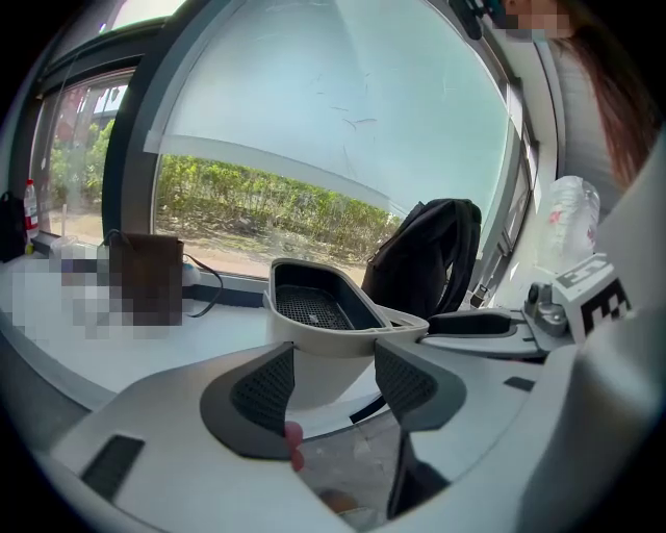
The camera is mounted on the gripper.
Input: Give me the range from the camera to the point at x=365, y=309.
Output: ~27.1 centimetres
Input: Which has the larger depth value, the point at x=387, y=360 or the point at x=402, y=135?
Output: the point at x=402, y=135
Input: What's the length of the vector from the point at x=477, y=223 to the backpack located at x=428, y=255?
Output: ~16.3 centimetres
